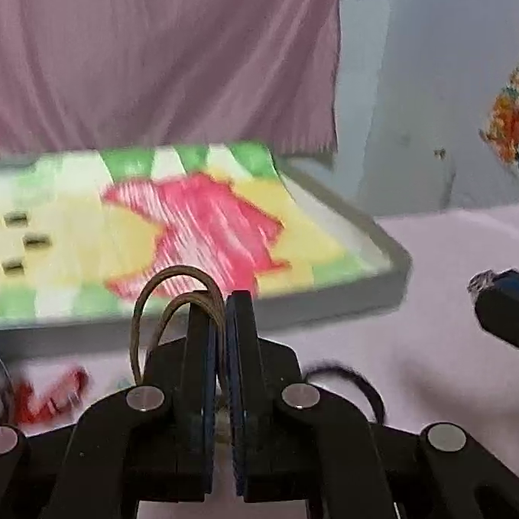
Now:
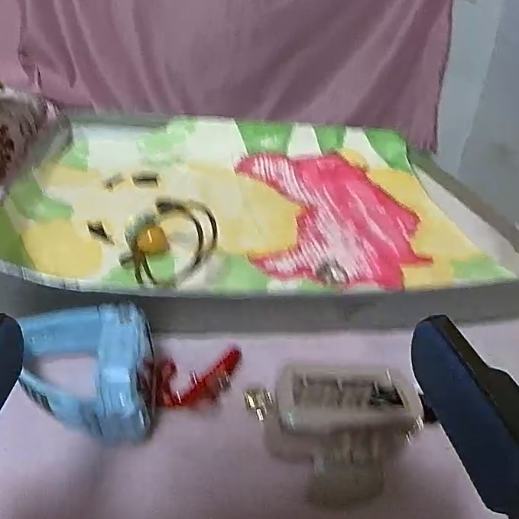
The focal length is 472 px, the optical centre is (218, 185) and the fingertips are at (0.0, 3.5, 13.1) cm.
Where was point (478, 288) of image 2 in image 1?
[335, 287]
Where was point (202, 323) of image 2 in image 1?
[53, 349]
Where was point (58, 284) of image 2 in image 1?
out of view
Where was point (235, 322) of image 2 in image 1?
[82, 346]
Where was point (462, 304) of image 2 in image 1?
[317, 304]
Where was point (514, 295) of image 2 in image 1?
[375, 289]
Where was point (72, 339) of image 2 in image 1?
out of view
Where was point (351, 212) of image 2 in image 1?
[212, 227]
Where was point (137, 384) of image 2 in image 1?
out of view
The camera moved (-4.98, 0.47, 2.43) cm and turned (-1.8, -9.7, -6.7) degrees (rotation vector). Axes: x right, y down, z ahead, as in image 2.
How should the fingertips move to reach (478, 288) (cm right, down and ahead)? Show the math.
Same point in image 1: (335, 287)
Lens distortion: too large to triangulate
Depth ≈ 23.4 cm
Right of the camera ≈ 14.7 cm
Down from the camera ≈ 5.8 cm
From the fingertips = (right, down, depth) − fingertips = (14.7, 5.8, 23.4) − (0.0, 3.5, 13.1) = (14.7, 2.3, 10.3) cm
Would closing now pinch that exact spot? no
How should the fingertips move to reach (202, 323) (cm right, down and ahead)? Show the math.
Same point in image 1: (53, 349)
Lens distortion: too large to triangulate
Depth ≈ 21.9 cm
Right of the camera ≈ -0.8 cm
Down from the camera ≈ 6.6 cm
From the fingertips = (right, down, depth) − fingertips = (-0.8, 6.6, 21.9) − (0.0, 3.5, 13.1) = (-0.8, 3.1, 8.8) cm
Would closing now pinch that exact spot? no
